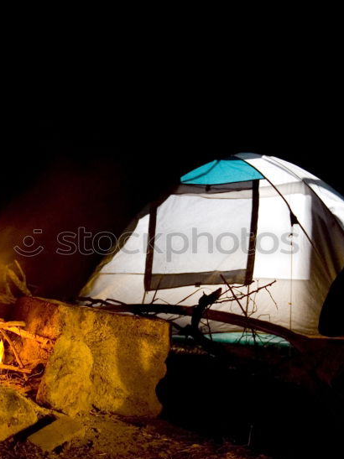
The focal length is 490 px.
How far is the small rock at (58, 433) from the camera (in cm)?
299.8
